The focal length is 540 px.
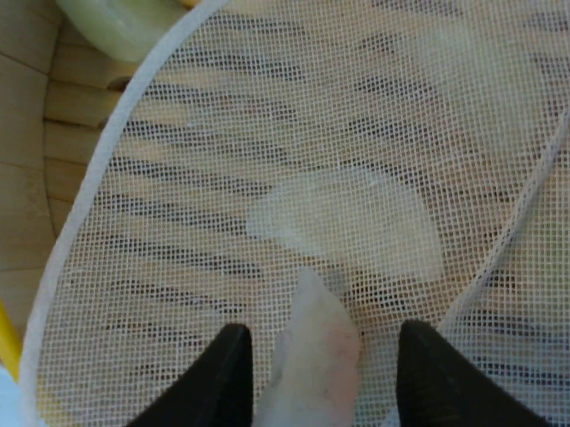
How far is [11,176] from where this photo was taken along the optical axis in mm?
177

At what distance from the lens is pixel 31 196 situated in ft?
0.610

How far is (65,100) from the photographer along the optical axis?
19.4cm

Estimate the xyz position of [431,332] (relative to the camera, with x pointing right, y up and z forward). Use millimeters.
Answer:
(29, -24, 105)

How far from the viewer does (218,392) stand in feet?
0.284

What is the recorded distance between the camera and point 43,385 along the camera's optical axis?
0.147m

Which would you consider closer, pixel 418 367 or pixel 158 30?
pixel 418 367

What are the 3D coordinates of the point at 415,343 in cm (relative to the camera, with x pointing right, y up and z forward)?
(2.5, -2.5, 10.1)

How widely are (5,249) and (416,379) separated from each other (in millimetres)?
130

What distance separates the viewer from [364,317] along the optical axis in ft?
0.494

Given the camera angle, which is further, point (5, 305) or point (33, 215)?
point (33, 215)

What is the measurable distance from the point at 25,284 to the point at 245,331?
93 mm

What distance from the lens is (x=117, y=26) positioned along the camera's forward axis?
0.177 meters

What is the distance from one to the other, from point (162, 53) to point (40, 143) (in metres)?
0.059

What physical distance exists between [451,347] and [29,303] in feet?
0.418

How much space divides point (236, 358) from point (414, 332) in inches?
1.38

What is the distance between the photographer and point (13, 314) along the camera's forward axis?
0.516 feet

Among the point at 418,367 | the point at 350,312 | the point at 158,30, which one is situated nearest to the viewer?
the point at 418,367

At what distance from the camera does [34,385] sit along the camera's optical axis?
146 millimetres

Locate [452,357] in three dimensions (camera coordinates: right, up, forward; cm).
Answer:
(3.0, -2.6, 9.4)

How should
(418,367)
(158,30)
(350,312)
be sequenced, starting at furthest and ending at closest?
(158,30) > (350,312) > (418,367)

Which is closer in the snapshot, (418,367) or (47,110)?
(418,367)
